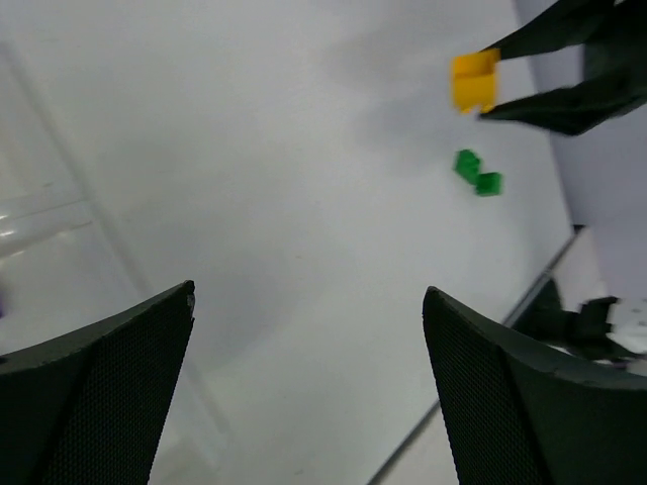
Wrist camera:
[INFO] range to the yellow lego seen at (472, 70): 27.3 centimetres.
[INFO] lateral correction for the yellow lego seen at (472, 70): Right.
